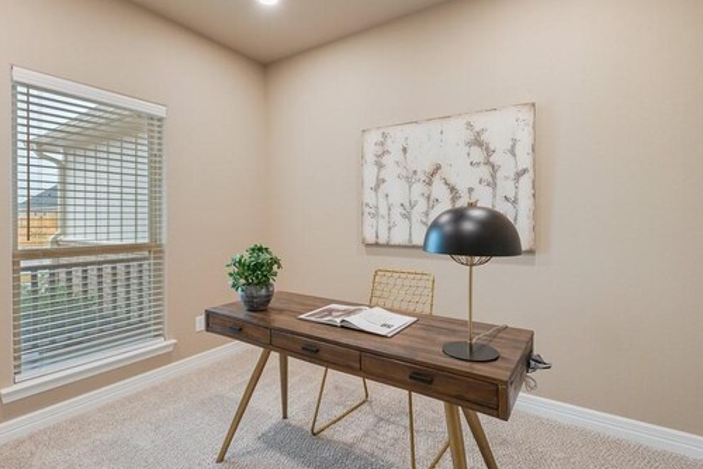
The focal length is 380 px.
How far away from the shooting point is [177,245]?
9.45ft

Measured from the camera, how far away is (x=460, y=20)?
256 cm

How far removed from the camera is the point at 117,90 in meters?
2.44

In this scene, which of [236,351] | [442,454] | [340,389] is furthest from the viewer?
[236,351]

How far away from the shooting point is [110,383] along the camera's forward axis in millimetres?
2495

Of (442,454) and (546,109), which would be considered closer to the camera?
(442,454)

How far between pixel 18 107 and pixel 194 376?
2.13 metres

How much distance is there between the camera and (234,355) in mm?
3339

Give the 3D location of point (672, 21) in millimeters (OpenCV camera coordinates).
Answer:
(1668, -1111, 1980)

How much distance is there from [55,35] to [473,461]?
334 centimetres

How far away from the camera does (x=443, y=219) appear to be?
51.1 inches

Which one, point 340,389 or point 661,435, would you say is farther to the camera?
point 340,389

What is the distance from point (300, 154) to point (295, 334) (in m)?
2.18

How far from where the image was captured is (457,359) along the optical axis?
1.29 metres

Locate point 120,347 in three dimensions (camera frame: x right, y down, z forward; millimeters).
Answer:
(-1609, 774, 2574)

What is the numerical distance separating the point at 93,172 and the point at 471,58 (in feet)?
8.62

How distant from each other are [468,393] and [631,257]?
1.55 metres

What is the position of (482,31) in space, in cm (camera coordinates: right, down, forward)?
(87, -136, 248)

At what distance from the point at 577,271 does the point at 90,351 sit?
10.1ft

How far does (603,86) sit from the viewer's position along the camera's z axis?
7.05 feet

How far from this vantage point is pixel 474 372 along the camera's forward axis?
46.8 inches

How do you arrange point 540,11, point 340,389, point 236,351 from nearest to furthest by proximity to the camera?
point 540,11 < point 340,389 < point 236,351

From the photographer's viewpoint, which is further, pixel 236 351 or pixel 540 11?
pixel 236 351
